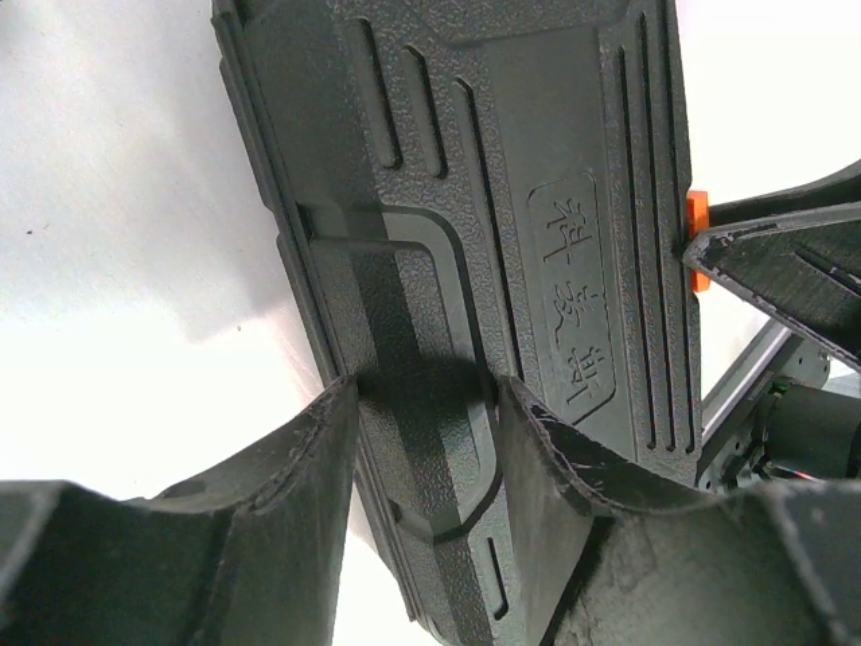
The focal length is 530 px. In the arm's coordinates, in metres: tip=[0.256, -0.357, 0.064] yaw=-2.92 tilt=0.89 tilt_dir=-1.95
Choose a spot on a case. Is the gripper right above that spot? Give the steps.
Case: pixel (538, 160)
Where the gripper would land: (426, 389)
Offset right in the image ≈ 0.030 m
Offset up in the image ≈ 0.063 m
Image right, in the arm's axes = (cos(yaw), sin(yaw)) = (cos(-2.92), sin(-2.92)) = (-0.976, -0.220)
Image up, in the arm's axes = (-sin(yaw), cos(yaw)) = (0.220, -0.976)
Move = offset right × image right + offset up × image up = 0.030 × (-0.976, -0.220) + 0.063 × (0.220, -0.976) = (-0.015, -0.068) m
New position = tip + move = (0.256, -0.357) + (-0.015, -0.068) = (0.241, -0.425) m
Distance to move = √((-0.015)² + (-0.068)²) = 0.070 m
Lined up (within 0.02 m)? 0.070 ≥ 0.02, so no
